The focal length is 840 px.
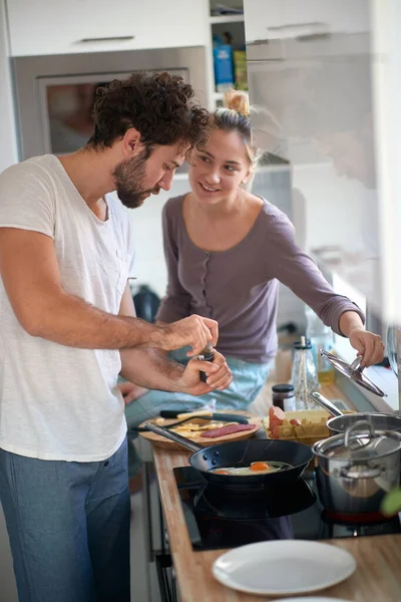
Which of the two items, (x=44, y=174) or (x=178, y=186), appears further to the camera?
(x=178, y=186)

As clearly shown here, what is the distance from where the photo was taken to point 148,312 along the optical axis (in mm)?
3654

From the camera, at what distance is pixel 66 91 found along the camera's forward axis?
11.4ft

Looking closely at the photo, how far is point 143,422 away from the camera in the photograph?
2.14 metres

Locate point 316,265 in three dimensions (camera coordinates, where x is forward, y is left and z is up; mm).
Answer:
(2102, -290, 89)

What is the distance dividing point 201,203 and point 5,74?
1522 mm

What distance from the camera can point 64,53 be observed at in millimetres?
3461

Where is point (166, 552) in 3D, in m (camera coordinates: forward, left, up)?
(2.04, 0.08, -0.61)

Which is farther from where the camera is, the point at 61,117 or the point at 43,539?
the point at 61,117

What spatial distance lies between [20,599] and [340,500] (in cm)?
77

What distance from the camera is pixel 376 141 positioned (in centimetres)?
131

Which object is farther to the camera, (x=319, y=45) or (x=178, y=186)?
(x=178, y=186)

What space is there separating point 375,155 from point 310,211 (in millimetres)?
407

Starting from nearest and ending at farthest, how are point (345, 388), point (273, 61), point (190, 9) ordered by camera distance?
point (273, 61)
point (345, 388)
point (190, 9)

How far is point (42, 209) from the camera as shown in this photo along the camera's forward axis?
155 cm

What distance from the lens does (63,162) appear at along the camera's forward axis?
1.69 meters

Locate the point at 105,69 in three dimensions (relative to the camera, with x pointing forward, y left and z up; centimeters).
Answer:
(347, 39, 95)

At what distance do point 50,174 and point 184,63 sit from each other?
79.2 inches

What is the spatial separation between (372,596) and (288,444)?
21.4 inches

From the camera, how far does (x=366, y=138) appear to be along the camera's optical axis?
1.35 m

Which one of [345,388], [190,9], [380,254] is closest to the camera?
[380,254]

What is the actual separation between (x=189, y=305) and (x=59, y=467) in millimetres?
1029

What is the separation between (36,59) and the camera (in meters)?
3.47
